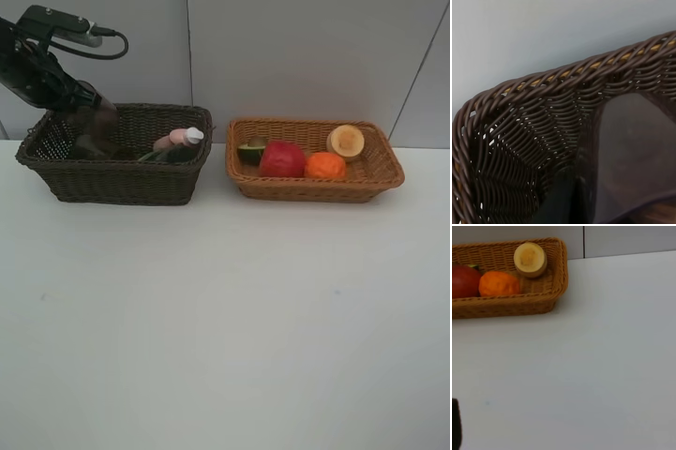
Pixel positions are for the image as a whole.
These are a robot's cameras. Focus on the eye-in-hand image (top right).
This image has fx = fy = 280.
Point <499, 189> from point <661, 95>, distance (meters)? about 0.13 meters
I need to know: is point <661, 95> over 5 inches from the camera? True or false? true
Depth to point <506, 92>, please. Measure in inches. about 7 inches
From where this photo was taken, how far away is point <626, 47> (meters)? about 0.18 meters
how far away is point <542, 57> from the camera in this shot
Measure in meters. about 0.25 meters
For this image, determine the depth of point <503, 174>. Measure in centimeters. about 20 centimeters
